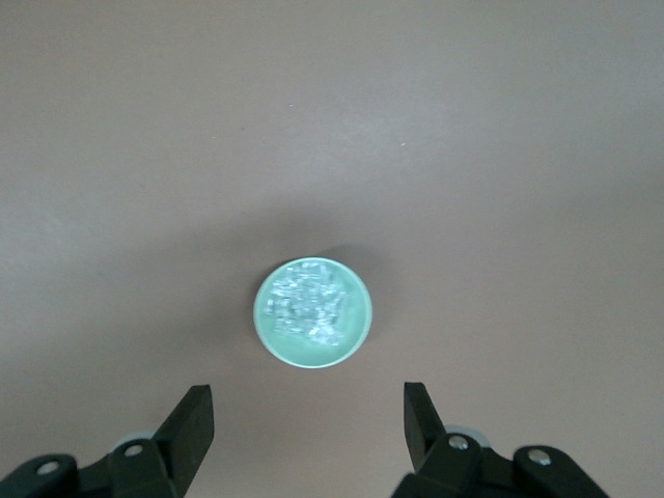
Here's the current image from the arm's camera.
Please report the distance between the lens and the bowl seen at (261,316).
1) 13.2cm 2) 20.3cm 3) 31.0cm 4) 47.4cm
4
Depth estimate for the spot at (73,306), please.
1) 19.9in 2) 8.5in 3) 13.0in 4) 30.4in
1
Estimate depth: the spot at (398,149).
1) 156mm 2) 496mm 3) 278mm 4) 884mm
2
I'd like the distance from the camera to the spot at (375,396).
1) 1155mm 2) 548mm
2
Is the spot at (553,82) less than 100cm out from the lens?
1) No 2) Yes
2
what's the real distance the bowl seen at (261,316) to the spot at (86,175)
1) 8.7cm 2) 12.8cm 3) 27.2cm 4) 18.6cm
3
